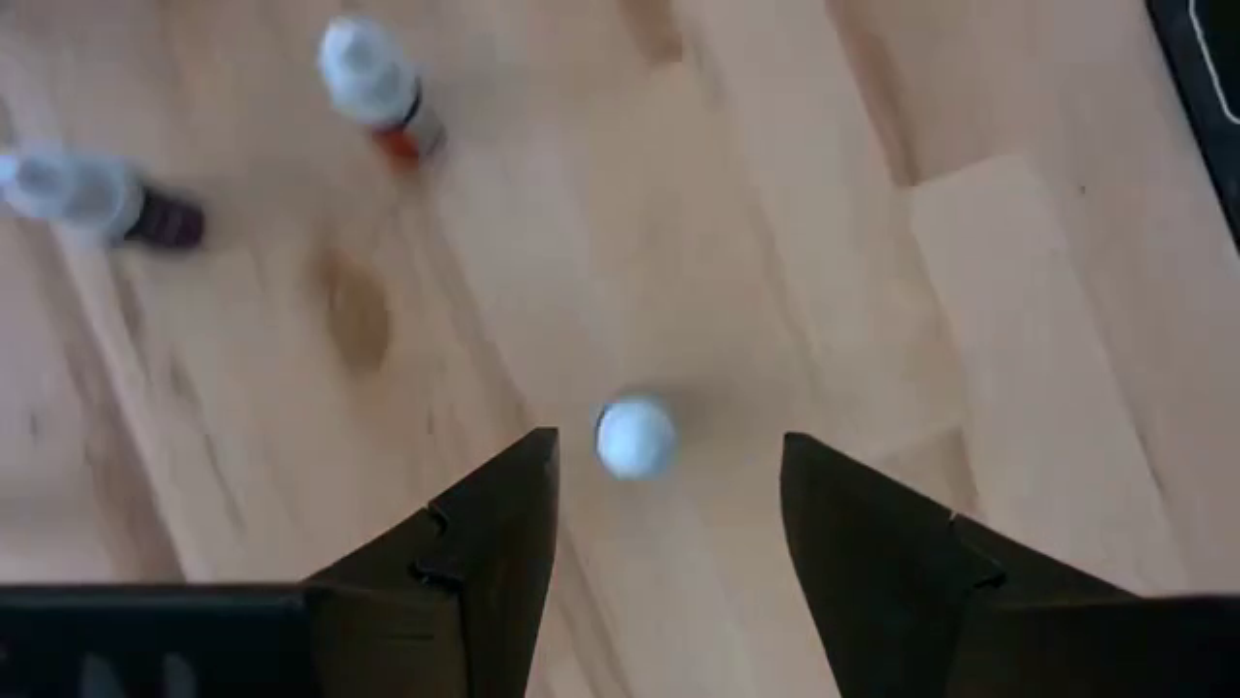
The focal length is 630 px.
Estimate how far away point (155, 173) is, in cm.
16.3
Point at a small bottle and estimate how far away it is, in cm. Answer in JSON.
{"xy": [369, 70], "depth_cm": 13.0}
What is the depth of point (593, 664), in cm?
17.1
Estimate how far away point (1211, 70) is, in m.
0.183
